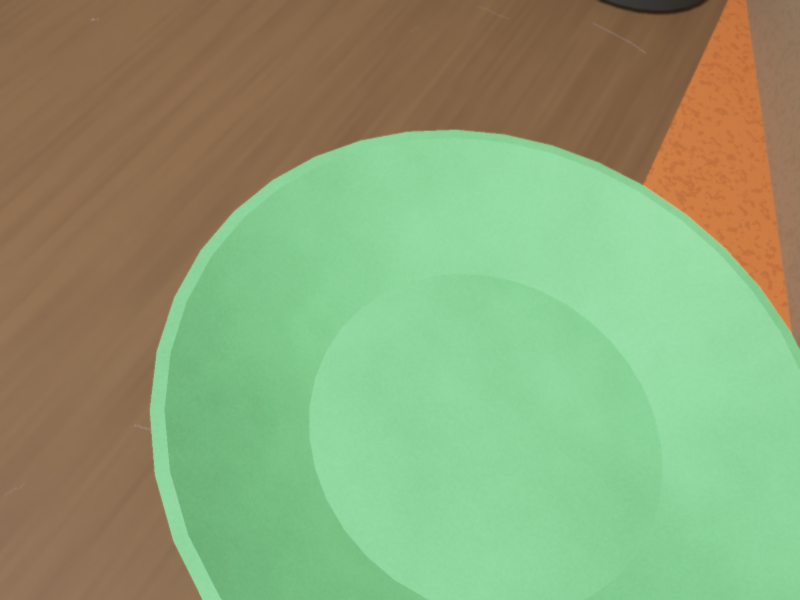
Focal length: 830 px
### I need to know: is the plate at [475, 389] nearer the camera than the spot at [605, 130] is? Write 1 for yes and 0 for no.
1

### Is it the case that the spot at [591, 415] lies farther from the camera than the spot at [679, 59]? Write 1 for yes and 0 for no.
0

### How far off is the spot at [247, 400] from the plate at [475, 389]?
approximately 6.0 centimeters

